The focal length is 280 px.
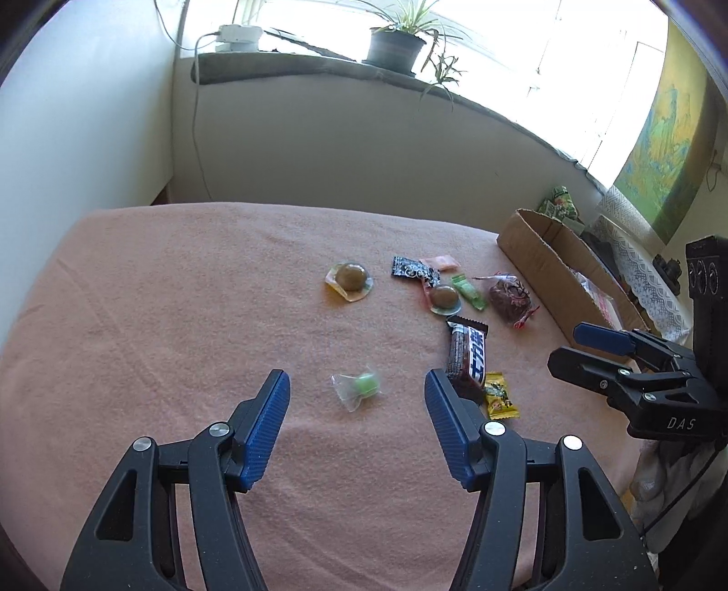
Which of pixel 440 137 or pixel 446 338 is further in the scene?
pixel 440 137

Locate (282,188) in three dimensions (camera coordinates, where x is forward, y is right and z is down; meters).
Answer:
(0.655, -0.196, -0.290)

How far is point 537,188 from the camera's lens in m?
0.778

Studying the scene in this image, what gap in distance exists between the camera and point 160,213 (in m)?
0.253

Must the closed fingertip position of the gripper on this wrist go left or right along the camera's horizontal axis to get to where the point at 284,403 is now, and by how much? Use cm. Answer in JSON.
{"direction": "left", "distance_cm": 3.1}

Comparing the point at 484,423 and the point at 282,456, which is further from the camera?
the point at 282,456

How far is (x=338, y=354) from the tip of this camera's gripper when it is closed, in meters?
0.069

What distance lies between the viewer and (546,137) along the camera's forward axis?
0.661m

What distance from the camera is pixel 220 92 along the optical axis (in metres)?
0.433

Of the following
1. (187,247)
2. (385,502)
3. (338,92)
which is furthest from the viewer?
(338,92)

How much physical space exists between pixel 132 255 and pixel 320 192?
55.3 cm

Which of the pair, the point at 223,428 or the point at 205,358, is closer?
the point at 223,428

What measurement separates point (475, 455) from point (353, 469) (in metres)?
0.100

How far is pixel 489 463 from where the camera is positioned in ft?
0.211

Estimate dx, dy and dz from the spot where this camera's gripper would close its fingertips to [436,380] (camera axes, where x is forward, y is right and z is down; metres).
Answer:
(-0.024, 0.031, -0.003)

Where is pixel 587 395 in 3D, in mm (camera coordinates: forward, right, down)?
(219, 251, 103)

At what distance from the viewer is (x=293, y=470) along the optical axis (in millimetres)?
135

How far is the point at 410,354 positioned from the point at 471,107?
0.698 m

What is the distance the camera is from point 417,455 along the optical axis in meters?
0.157

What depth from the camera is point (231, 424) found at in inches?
3.03

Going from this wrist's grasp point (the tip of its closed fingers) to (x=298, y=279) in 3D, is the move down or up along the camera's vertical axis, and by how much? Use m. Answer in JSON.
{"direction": "up", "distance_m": 0.054}

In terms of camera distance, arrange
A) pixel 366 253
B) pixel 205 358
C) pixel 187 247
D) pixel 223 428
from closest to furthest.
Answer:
pixel 223 428 → pixel 205 358 → pixel 187 247 → pixel 366 253

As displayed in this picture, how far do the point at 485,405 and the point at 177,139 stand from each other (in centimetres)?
77.1

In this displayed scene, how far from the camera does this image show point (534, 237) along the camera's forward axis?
0.981 feet

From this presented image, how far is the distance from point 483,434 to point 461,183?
0.820 m

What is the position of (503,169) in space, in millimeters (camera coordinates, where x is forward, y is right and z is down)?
(715, 448, -412)

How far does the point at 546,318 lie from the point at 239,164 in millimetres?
696
